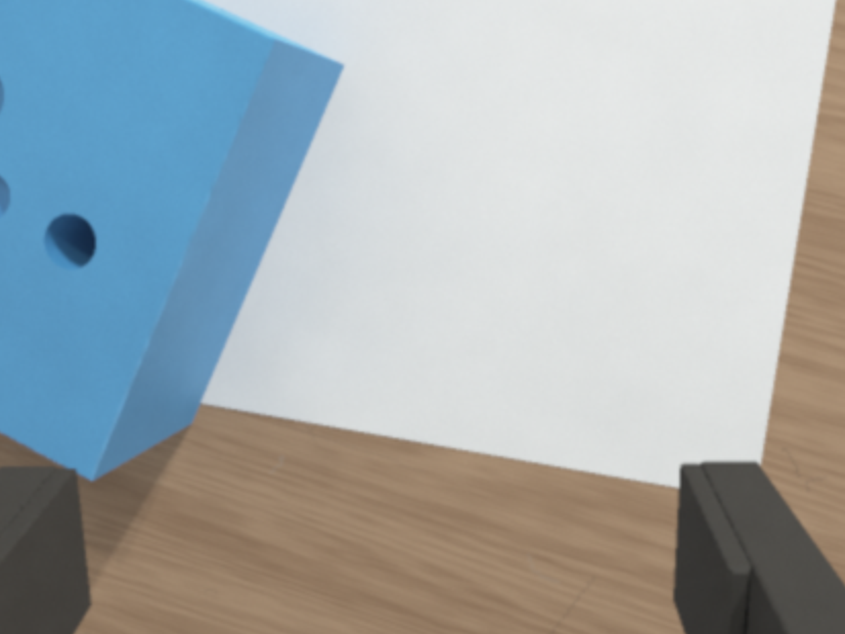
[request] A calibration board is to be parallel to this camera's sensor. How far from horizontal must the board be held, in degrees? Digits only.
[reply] 14
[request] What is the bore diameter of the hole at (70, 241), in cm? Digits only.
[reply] 1.2
